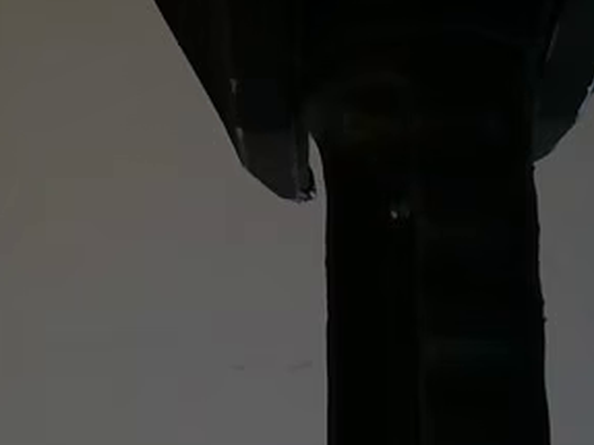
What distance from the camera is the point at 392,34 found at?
0.07m

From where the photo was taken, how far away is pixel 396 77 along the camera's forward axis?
0.07 m

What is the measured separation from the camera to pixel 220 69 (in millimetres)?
77

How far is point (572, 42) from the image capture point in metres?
0.07

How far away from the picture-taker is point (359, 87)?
0.226 feet

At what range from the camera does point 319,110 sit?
0.240ft

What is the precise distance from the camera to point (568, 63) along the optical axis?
0.252 feet

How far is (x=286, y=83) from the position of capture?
0.08 meters
